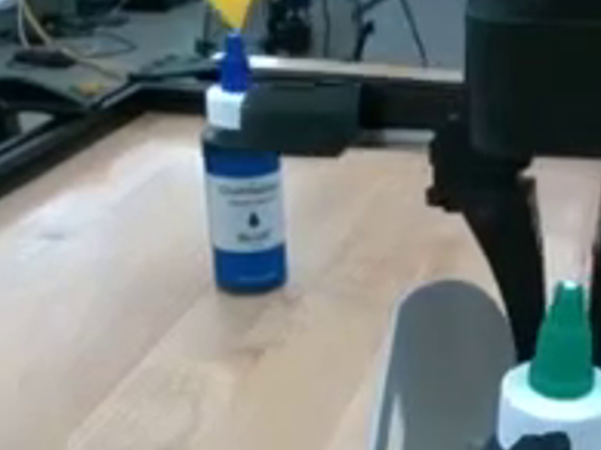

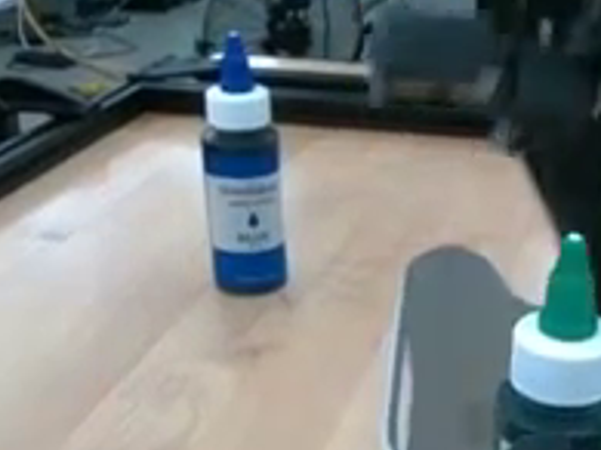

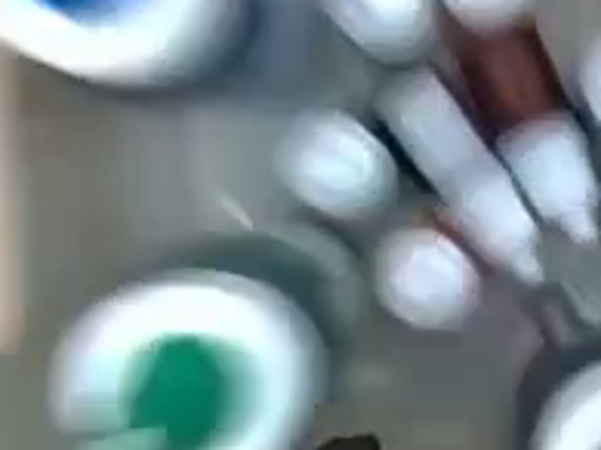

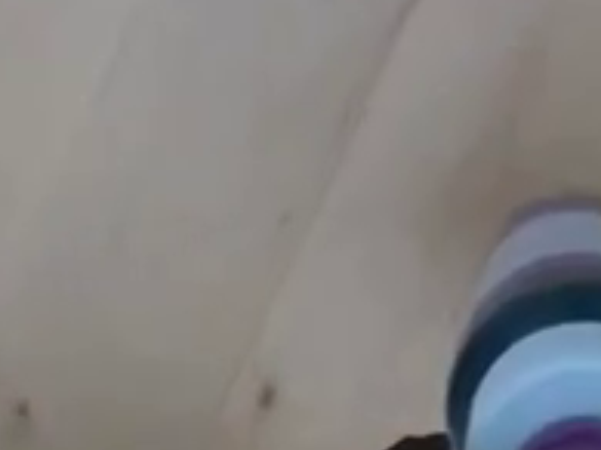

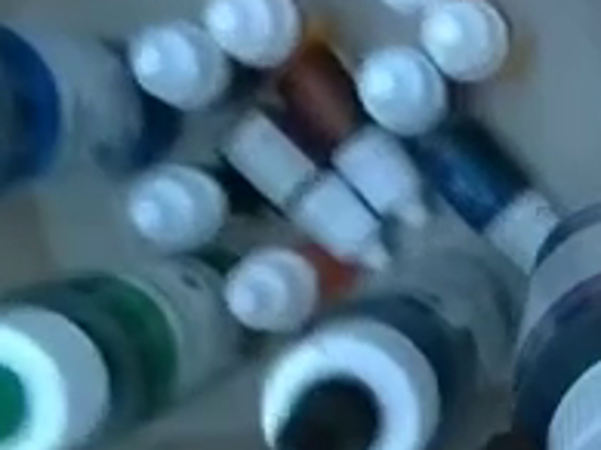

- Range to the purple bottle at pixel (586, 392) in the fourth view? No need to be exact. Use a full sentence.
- The z-distance from the camera to the purple bottle at pixel (586, 392) in the fourth view is 91 mm.
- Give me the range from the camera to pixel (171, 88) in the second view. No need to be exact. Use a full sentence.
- Measured from the camera, pixel (171, 88) in the second view is 757 mm away.
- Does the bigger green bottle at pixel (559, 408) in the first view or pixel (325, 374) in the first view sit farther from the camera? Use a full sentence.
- Of the bigger green bottle at pixel (559, 408) in the first view and pixel (325, 374) in the first view, the one with the larger depth is pixel (325, 374) in the first view.
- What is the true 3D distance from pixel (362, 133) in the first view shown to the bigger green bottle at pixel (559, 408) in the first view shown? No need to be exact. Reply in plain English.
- Straight-line distance, pixel (362, 133) in the first view shown to the bigger green bottle at pixel (559, 408) in the first view shown: 98 mm.
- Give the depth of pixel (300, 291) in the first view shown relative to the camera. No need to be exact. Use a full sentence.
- The depth of pixel (300, 291) in the first view shown is 485 mm.
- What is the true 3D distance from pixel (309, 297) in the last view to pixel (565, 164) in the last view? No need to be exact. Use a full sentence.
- Going straight from pixel (309, 297) in the last view to pixel (565, 164) in the last view covers 69 mm.
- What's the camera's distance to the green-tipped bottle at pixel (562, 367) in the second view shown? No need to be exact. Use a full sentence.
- The estimated depth of the green-tipped bottle at pixel (562, 367) in the second view shown from the camera is 232 mm.
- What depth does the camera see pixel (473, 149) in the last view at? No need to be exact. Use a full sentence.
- From the lens, pixel (473, 149) in the last view is about 231 mm away.
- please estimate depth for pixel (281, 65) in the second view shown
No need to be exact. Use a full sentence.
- The z-distance from the camera to pixel (281, 65) in the second view shown is 792 mm.
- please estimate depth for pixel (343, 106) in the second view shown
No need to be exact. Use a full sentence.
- The estimated depth of pixel (343, 106) in the second view shown from the camera is 716 mm.
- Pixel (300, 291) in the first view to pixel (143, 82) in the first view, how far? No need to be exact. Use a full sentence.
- Pixel (300, 291) in the first view and pixel (143, 82) in the first view sit about 323 mm from each other.
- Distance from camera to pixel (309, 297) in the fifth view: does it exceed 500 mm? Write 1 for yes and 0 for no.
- 0
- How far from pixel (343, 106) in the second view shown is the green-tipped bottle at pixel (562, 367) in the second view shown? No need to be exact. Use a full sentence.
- A straight line from the green-tipped bottle at pixel (562, 367) in the second view shown to pixel (343, 106) in the second view shown would be 499 mm long.
